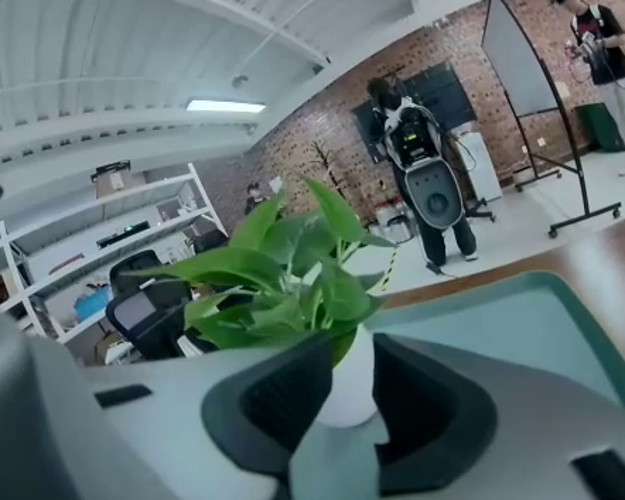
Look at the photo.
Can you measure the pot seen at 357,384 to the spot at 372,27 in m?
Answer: Roughly 3.80 metres in a straight line.
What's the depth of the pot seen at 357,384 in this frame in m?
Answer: Approximately 0.22 metres.
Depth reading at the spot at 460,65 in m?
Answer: I'd say 1.70 metres.
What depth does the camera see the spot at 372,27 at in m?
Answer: 1.99 metres from the camera.
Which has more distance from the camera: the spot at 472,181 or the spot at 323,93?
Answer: The spot at 323,93.
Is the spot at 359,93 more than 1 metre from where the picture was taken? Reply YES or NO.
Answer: YES
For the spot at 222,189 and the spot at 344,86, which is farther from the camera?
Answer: the spot at 222,189
